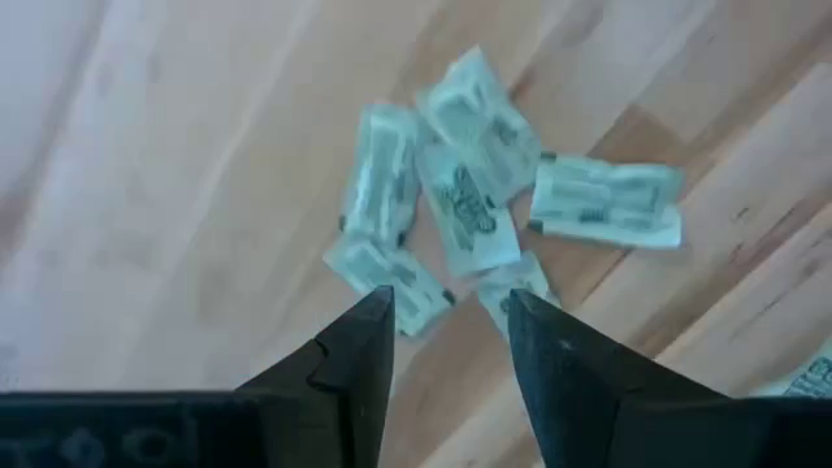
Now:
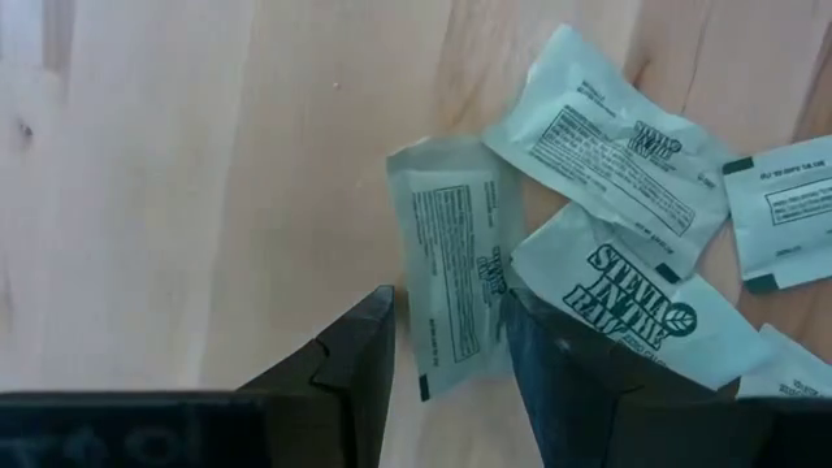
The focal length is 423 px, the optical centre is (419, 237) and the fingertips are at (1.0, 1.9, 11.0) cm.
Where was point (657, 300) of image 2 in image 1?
[479, 208]
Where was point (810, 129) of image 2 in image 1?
[597, 152]
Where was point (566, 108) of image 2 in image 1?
[462, 96]
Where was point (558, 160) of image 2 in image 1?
[450, 123]
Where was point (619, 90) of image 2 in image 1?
[492, 95]
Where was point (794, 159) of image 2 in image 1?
[577, 165]
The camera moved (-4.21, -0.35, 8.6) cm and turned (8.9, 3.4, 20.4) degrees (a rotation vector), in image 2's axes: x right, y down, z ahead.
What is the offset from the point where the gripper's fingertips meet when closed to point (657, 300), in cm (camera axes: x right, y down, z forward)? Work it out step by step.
In image 1: (479, 208)
Lens distortion: small
Corrected for the turn = (479, 208) rotated by (-8.9, -3.4, -20.4) degrees = (452, 258)
Parallax in x = 452 − 657 = -205 px
Pixels from centre = 452 − 419 = 33 px
Depth = (focal length × move right − pixels from centre × move ahead) / parallax = (423 × (-4.21) − 33 × 8.6) / (-205) = (-1780.83 − 283.8) / (-205) = -2064.63 / (-205) = 10.1 cm
Right of the camera = (x − centre x) × depth / focal length = (657 − 419) × 10.1 / 423 = 5.7 cm
Down from the camera = (y − centre y) × depth / focal length = (300 − 237) × 10.1 / 423 = 1.5 cm
Offset = (right, down, depth) − fingertips = (5.7, 1.5, 10.1) − (1.0, 1.9, 11.0) = (4.7, -0.4, -0.9) cm
Between the fingers? maybe
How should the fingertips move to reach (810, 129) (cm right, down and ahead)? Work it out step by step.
In image 1: (597, 152)
Lens distortion: small
Corrected for the turn = (597, 152) rotated by (-8.9, -3.4, -20.4) degrees = (537, 169)
Parallax in x = 537 − 810 = -273 px
Pixels from centre = 537 − 419 = 118 px
Depth = (focal length × move right − pixels from centre × move ahead) / parallax = (423 × (-4.21) − 118 × 8.6) / (-273) = (-1780.83 − 1014.8) / (-273) = -2795.63 / (-273) = 10.2 cm
Right of the camera ≈ 9.6 cm
Down from the camera ≈ -2.6 cm
Offset = (right, down, depth) − fingertips = (9.6, -2.6, 10.2) − (1.0, 1.9, 11.0) = (8.6, -4.5, -0.8) cm
Between the fingers? no
